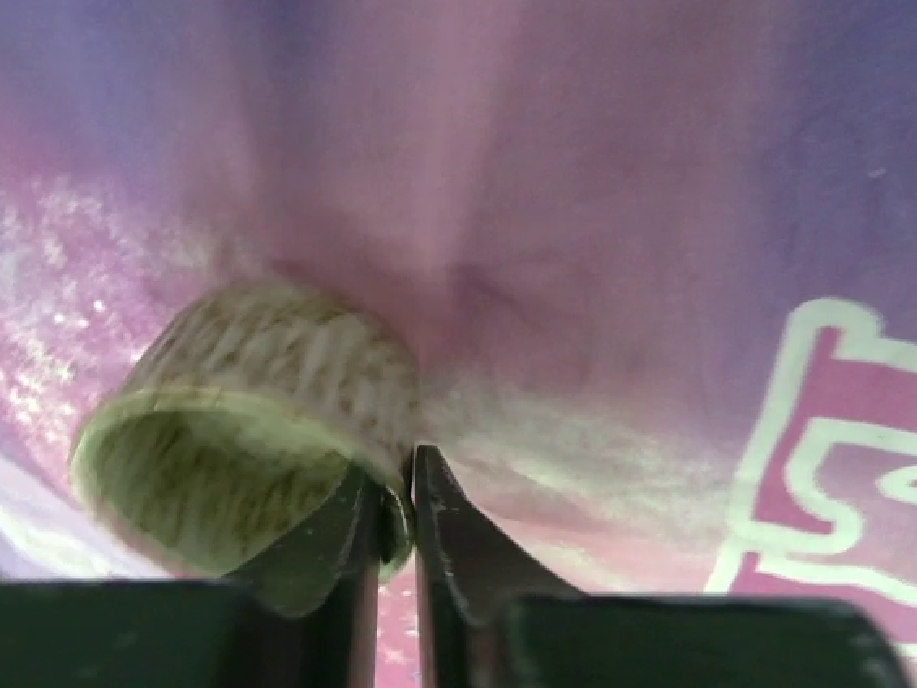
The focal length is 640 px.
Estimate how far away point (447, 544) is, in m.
0.09
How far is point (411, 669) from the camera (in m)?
0.26
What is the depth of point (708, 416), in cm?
12.0
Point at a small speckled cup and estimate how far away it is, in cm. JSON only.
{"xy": [270, 385], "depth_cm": 11.5}
